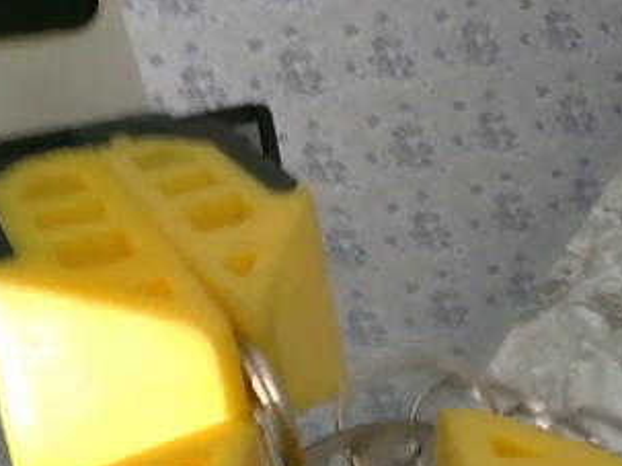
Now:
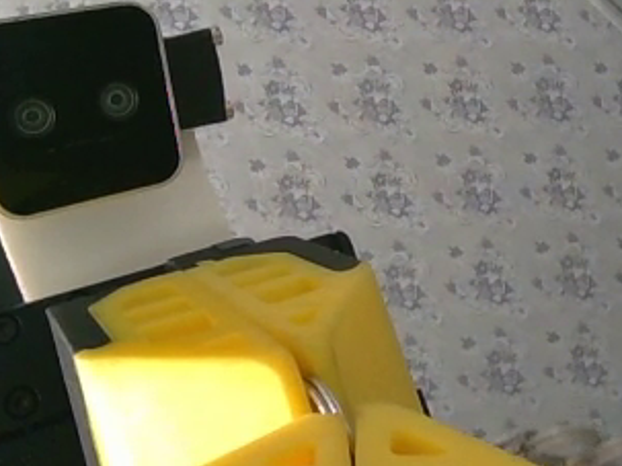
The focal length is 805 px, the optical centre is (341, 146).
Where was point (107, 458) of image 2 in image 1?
moved
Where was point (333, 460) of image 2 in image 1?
on the gripper
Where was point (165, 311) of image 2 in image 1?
moved
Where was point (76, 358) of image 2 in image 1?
moved
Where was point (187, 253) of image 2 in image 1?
moved
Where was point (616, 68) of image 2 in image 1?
out of view
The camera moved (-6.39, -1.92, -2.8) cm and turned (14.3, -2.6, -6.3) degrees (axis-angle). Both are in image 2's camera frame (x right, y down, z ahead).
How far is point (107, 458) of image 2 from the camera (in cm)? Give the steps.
In image 1: it moved, so can't triangulate
Depth ≈ 11.2 cm
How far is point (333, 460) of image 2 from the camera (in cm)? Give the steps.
In image 1: it moves with the camera, so can't triangulate
Depth ≈ 7.8 cm
